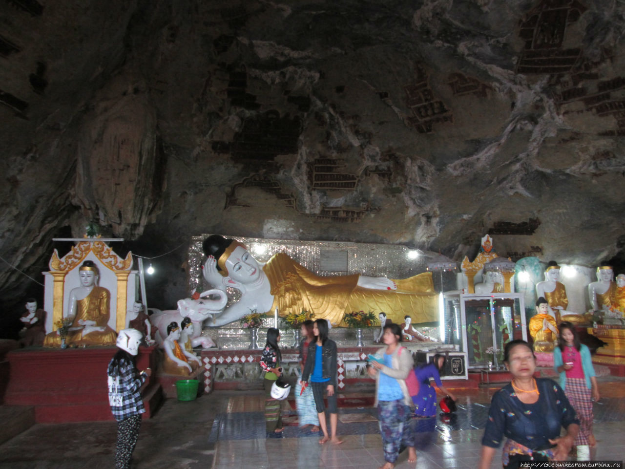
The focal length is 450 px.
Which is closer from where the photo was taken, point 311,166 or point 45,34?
point 45,34

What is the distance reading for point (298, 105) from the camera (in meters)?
8.28

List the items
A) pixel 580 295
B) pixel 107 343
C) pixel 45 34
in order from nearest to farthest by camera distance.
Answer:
pixel 45 34, pixel 107 343, pixel 580 295

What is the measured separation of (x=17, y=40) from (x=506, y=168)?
27.7ft

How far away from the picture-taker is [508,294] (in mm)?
8031

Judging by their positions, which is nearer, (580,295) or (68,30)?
(68,30)

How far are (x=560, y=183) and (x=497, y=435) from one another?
30.2 feet

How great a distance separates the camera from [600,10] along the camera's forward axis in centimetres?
632

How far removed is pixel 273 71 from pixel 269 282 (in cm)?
392

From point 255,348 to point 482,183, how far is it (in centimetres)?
577

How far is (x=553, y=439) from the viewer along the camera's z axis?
6.78 ft

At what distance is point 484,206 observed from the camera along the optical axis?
408 inches

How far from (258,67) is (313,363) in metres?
5.38

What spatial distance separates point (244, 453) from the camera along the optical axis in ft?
13.0

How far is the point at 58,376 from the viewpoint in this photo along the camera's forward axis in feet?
18.4

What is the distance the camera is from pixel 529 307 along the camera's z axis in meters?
10.8

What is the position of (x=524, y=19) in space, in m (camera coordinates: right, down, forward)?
(3.04, -3.08, 6.46)

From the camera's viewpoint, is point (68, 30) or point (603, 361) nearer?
point (68, 30)

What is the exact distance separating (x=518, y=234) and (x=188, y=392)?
334 inches

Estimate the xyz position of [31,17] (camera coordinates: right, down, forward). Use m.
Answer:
(-2.79, -2.15, 4.46)

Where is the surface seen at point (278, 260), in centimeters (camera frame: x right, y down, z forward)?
(-71, 54, 932)

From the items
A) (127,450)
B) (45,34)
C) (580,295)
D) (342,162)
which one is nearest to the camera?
(127,450)

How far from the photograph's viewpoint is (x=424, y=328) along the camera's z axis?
9305mm
